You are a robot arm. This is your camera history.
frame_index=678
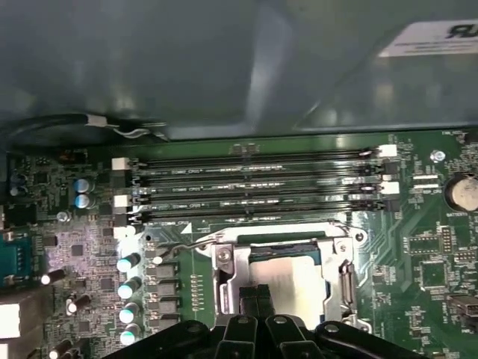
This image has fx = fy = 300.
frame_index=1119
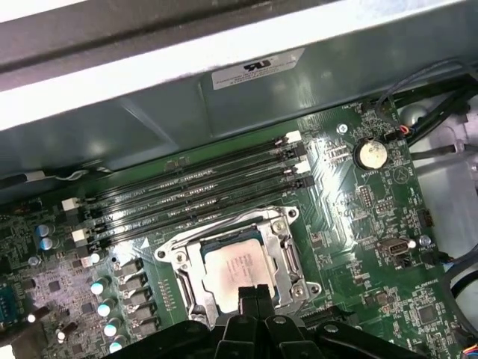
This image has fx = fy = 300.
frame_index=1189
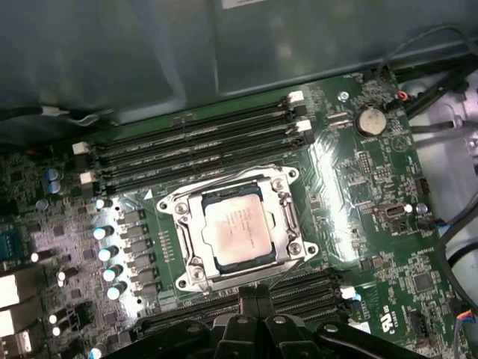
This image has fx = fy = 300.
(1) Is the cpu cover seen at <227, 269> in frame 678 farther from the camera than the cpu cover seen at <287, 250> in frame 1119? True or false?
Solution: false
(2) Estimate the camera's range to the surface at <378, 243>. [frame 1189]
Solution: about 21.5 centimeters
